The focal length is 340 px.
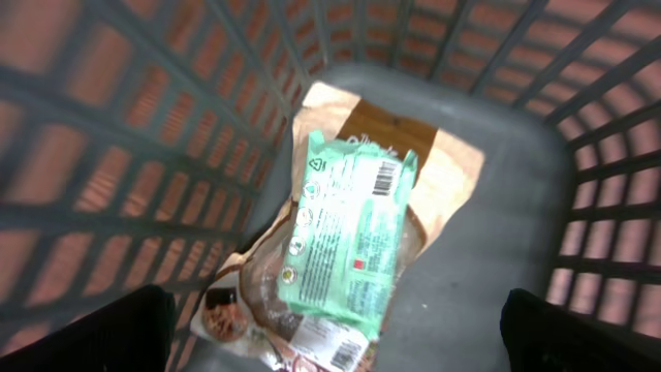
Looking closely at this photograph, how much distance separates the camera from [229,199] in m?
0.230

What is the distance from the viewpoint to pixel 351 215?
22.4 cm

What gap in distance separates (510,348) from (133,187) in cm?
15.3

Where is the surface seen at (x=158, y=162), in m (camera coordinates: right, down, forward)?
(-0.080, -0.011, 0.155)

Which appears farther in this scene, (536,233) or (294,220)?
(536,233)

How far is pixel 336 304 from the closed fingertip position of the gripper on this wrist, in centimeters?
12.4

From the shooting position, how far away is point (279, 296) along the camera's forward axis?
220 millimetres

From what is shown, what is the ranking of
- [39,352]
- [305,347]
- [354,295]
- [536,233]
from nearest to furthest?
1. [39,352]
2. [354,295]
3. [305,347]
4. [536,233]

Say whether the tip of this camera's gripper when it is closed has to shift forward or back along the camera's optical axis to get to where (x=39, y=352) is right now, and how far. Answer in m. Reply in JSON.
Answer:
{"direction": "back", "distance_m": 0.036}

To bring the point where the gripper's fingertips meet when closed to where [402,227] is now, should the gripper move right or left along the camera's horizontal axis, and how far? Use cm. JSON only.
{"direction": "right", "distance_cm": 5.1}

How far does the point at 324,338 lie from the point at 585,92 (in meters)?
0.237

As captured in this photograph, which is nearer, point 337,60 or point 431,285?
point 431,285

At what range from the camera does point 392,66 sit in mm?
281

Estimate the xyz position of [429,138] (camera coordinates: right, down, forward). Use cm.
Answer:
(7.8, -3.8, 26.7)

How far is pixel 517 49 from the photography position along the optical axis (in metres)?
0.217

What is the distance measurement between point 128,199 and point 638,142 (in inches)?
10.68

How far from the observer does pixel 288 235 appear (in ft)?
0.750

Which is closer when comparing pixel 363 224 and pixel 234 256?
pixel 363 224

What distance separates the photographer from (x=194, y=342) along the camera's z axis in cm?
25.1

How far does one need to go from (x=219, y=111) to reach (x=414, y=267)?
0.610ft

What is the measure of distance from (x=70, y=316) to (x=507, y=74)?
0.291 m

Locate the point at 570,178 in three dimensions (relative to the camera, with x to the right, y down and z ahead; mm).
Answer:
(188, -7, 261)

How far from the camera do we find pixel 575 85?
215 mm

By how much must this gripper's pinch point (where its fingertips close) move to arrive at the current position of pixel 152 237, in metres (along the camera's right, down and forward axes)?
(-0.090, -0.008, 0.073)

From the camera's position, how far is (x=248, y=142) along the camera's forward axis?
227 millimetres

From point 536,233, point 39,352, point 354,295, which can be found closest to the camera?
point 39,352

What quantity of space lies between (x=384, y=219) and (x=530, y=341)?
0.137 m
